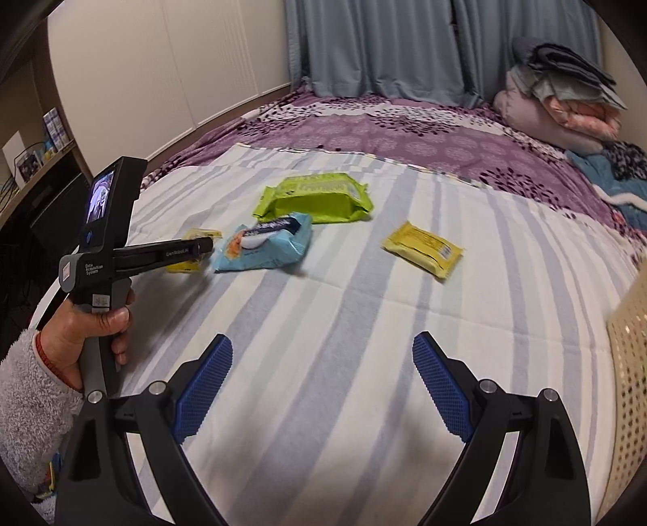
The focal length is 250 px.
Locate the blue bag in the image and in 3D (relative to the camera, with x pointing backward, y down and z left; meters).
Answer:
(267, 243), at (-0.234, -0.022, 0.053)

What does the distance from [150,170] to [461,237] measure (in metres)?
0.897

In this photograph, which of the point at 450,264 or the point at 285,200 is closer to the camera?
the point at 450,264

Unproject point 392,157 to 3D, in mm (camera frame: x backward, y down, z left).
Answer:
(-581, -281, -180)

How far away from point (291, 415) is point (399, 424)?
0.076 meters

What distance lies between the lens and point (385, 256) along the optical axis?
0.249 metres

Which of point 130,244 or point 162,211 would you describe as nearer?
point 130,244

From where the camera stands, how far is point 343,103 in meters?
1.009

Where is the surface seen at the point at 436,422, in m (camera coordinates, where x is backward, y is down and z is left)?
(-0.134, 0.107, -0.079)

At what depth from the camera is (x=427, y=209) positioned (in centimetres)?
30.8

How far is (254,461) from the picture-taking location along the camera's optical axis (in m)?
0.127

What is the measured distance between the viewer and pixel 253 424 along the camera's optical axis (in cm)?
14.9

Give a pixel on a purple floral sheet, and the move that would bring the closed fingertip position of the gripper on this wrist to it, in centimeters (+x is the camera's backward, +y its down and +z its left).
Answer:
[384, 134], offset (-56.7, -45.9, -19.6)

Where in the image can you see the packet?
(194, 265)

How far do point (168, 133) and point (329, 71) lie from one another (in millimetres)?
920

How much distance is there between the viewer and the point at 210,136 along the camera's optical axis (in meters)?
0.828

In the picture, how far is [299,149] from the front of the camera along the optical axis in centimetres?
66.5

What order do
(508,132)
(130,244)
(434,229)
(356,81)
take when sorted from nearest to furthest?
(434,229) < (130,244) < (508,132) < (356,81)

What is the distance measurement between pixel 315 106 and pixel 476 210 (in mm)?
1018

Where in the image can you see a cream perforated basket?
(631, 364)

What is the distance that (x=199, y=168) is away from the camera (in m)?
0.566
